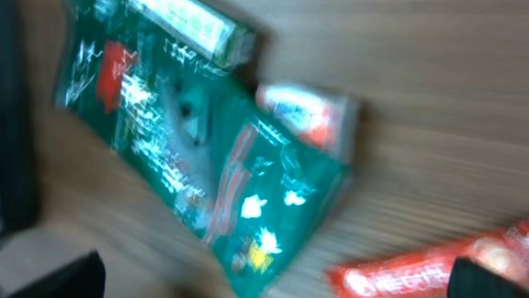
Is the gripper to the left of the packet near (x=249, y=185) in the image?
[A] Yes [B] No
[B] No
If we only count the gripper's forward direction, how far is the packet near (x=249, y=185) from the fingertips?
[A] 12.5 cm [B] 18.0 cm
[A] 12.5 cm
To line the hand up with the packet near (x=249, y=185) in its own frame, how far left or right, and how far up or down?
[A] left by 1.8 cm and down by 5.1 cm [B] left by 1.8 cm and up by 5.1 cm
[A] left by 1.8 cm and down by 5.1 cm
